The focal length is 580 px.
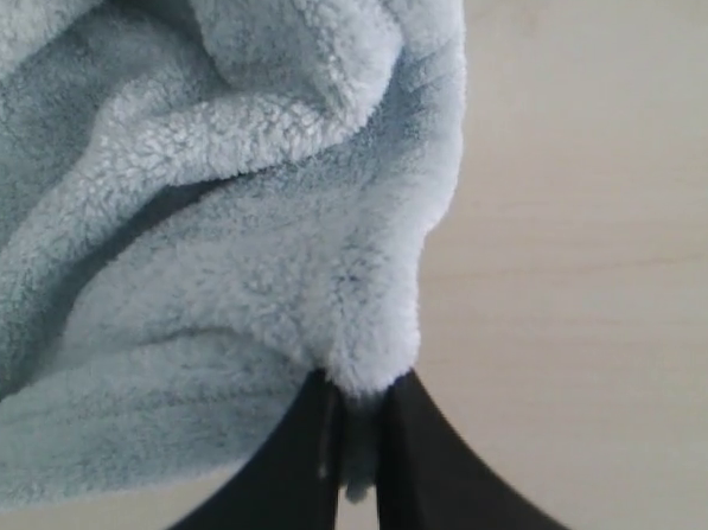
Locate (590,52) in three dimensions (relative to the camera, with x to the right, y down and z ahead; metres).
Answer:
(0.063, -0.057, 0.154)

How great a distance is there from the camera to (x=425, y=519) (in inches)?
2.60

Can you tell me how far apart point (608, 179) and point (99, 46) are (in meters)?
0.140

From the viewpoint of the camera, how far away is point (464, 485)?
74mm

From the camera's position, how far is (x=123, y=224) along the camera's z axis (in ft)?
0.487

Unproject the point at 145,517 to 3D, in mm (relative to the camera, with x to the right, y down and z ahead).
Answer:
(-72, 87, 210)

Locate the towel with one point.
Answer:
[257, 236]

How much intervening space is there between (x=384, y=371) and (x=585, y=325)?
3.37 inches

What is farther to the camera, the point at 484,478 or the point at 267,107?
the point at 267,107

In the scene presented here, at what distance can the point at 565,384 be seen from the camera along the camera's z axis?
17.2cm

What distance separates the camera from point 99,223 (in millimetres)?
146

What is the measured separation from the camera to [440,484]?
74 mm

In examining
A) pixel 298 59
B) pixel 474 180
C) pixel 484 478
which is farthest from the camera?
pixel 474 180

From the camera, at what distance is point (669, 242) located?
0.521ft

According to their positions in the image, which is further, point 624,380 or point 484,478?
point 624,380

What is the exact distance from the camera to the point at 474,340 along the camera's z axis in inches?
6.86

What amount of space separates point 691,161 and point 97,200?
15.2 cm

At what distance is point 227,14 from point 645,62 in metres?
0.108
